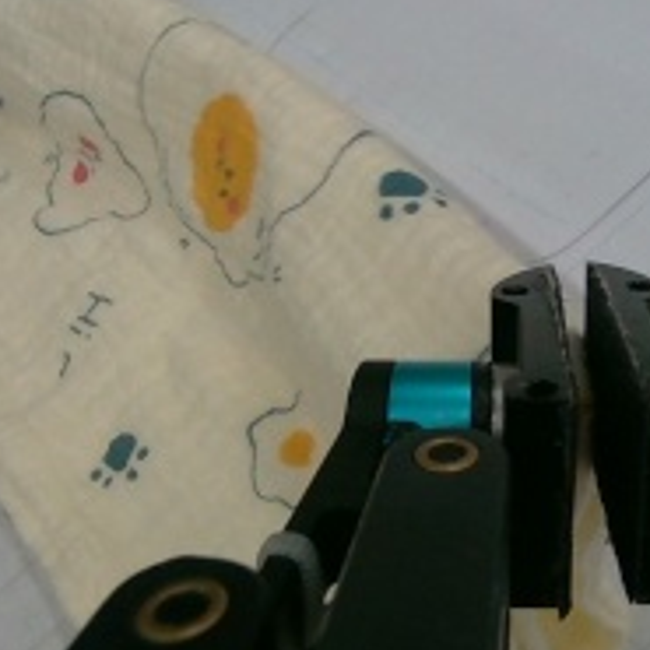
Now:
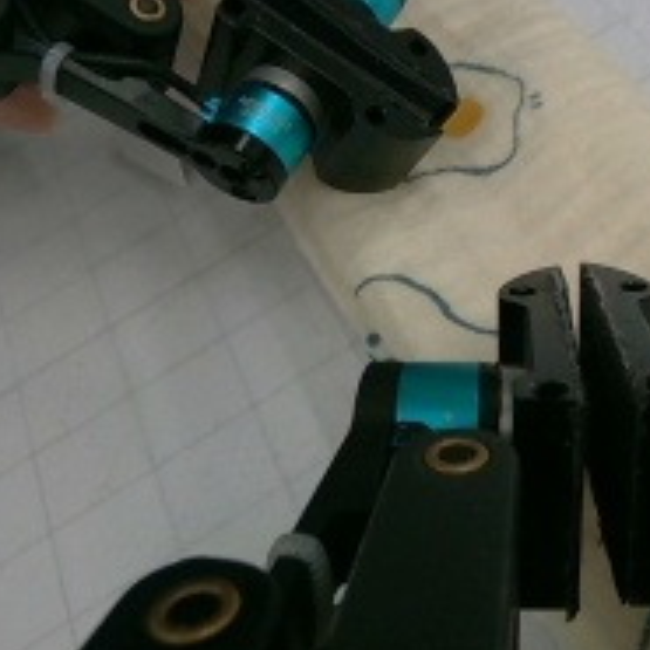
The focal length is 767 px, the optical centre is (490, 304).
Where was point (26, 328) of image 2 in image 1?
out of view
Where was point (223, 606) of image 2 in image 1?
on the gripper
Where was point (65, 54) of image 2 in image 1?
out of view
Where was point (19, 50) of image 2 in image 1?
out of view
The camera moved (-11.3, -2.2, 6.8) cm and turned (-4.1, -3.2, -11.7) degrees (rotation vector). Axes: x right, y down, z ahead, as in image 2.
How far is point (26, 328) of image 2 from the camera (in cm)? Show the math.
Match in image 1: out of view, so can't triangulate
Depth ≈ 18.3 cm
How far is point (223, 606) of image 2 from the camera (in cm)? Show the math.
Match in image 1: it moves with the camera, so can't triangulate
Depth ≈ 5.4 cm
